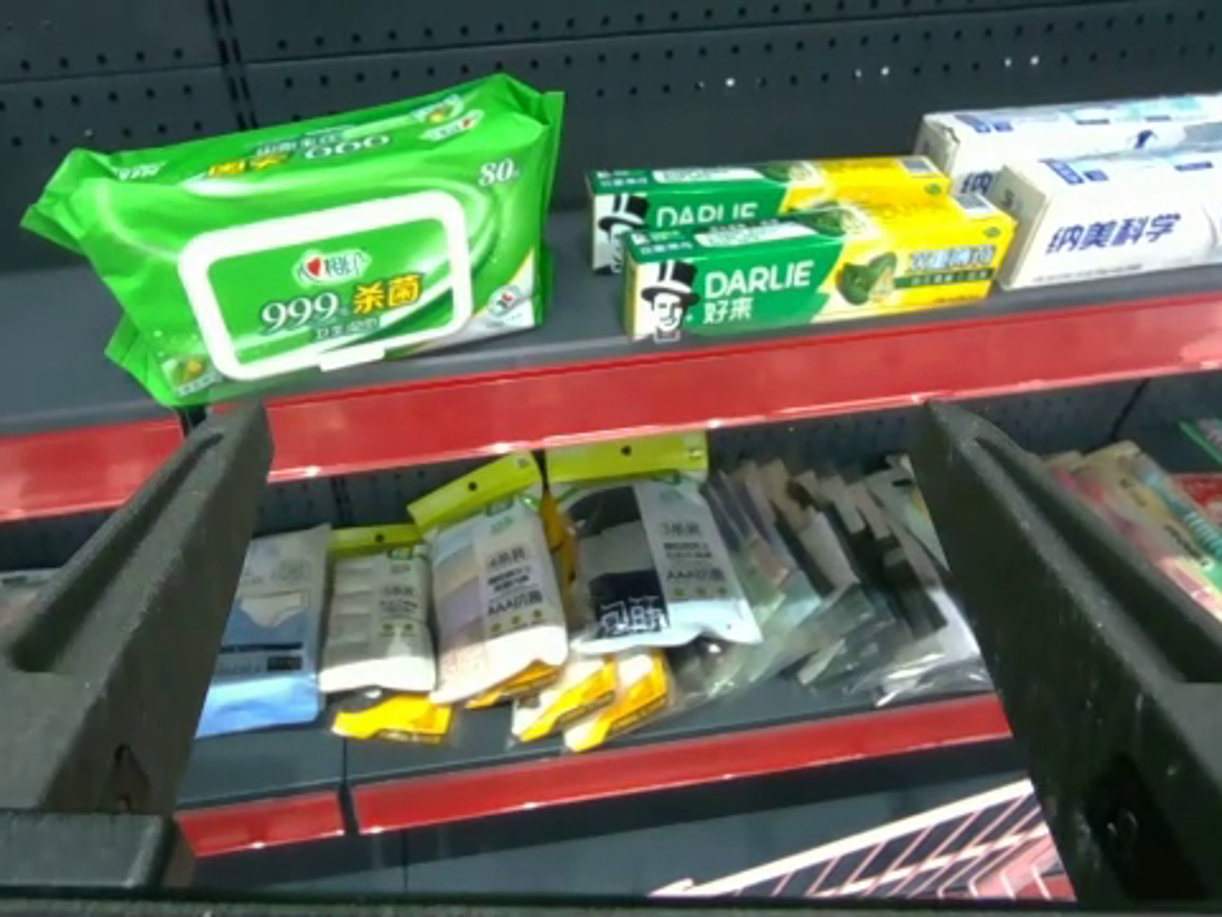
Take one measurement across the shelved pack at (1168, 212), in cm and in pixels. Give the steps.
Physical size ≈ 6.2 cm
Edges: (1163, 153), (1174, 267)
Size in the image = sqrt((1174 - 1163)^2 + (267 - 153)^2) = 115 px
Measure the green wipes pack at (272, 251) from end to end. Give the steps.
Physical size ≈ 18.8 cm
Edges: (107, 282), (545, 202)
Size in the image = sqrt((545 - 107)^2 + (282 - 202)^2) = 445 px
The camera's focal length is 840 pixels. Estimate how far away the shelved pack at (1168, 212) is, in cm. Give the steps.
Distance = focal length * physical size / size in the image = 840 * 6.2 / 115 = 45.3 cm
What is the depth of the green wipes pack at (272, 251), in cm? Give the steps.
Distance = focal length * physical size / size in the image = 840 * 18.8 / 445 = 35.5 cm
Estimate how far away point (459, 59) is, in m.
0.60
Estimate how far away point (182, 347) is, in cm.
35.5
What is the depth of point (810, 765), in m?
0.86
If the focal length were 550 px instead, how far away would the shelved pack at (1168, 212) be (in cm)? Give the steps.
Distance = focal length * physical size / size in the image = 550 * 6.2 / 115 = 29.7 cm
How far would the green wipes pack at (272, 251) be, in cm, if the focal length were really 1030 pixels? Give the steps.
Distance = focal length * physical size / size in the image = 1030 * 18.8 / 445 = 43.5 cm
